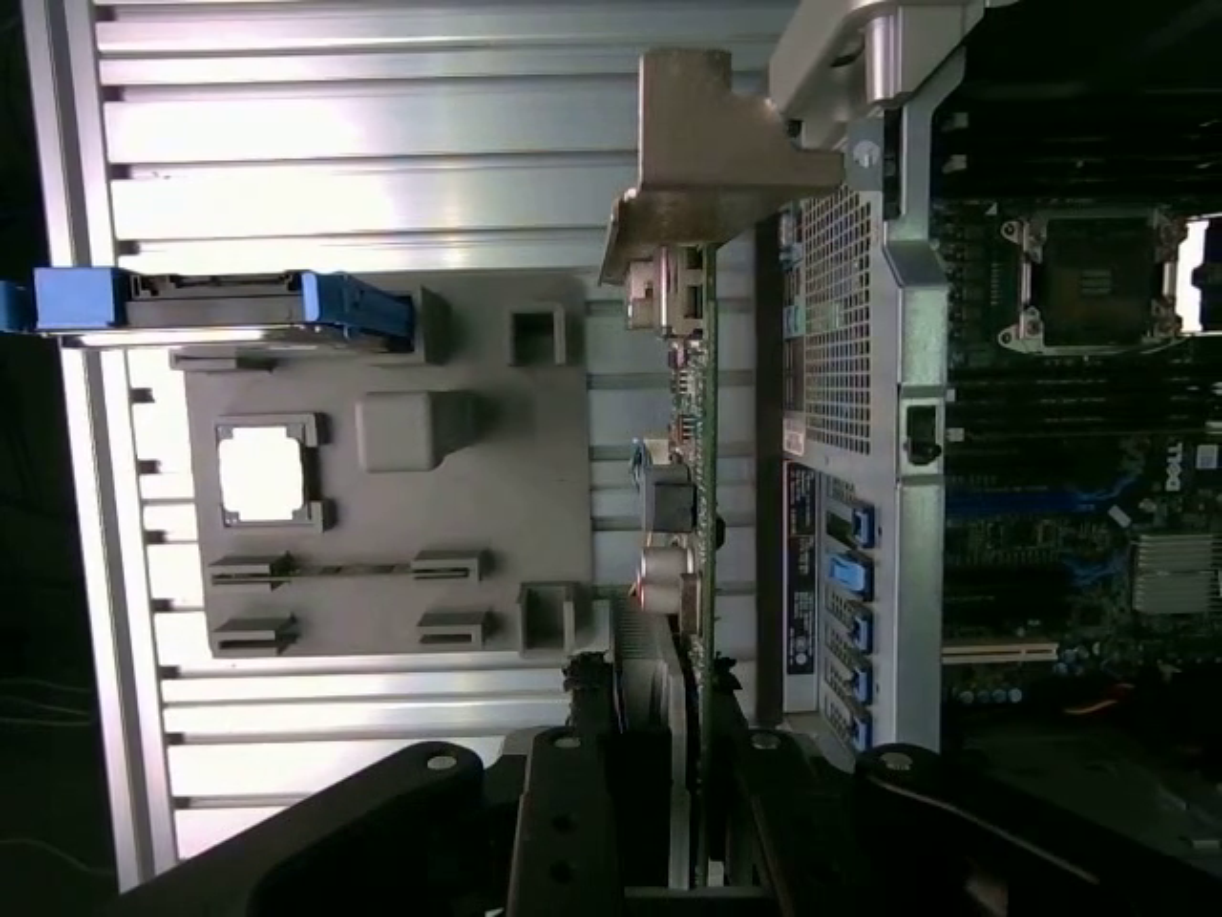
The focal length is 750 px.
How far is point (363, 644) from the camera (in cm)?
42.3
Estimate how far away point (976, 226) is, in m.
0.389
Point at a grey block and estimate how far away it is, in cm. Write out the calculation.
Pixel: (409, 430)
Edges: (416, 392), (416, 470)
Span in pixels = 470 − 392 = 78 px
Actual span ≈ 2.8 cm
Distance = focal length × actual span / span in pixels = 750 × 2.8 / 78 = 26.9 cm
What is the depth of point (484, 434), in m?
0.413
